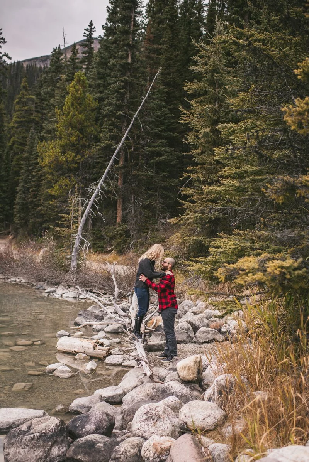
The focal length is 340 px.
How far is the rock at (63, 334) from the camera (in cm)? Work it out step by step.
Endpoints: (55, 334), (69, 333)
Real size ≈ 32.3 cm
Size in pixels = sqrt((69 - 55)^2 + (334 - 333)^2) = 14 px
Distance from the camera = focal length * real size / size in pixels = 340 * 32.3 / 14 = 784.4 cm
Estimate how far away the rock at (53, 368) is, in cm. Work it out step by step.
Endpoints: (45, 372), (60, 363)
Real size ≈ 31.1 cm
Size in pixels = sqrt((60 - 45)^2 + (372 - 363)^2) = 17 px
Distance from the camera = focal length * real size / size in pixels = 340 * 31.1 / 17 = 622.0 cm
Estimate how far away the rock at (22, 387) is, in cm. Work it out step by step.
Endpoints: (12, 387), (32, 386)
Real size ≈ 30.5 cm
Size in pixels = sqrt((32 - 12)^2 + (387 - 386)^2) = 20 px
Distance from the camera = focal length * real size / size in pixels = 340 * 30.5 / 20 = 518.5 cm
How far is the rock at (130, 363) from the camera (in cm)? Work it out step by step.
Endpoints: (122, 363), (137, 363)
Real size ≈ 28.3 cm
Size in pixels = 137 - 122 = 15 px
Distance from the camera = focal length * real size / size in pixels = 340 * 28.3 / 15 = 641.5 cm
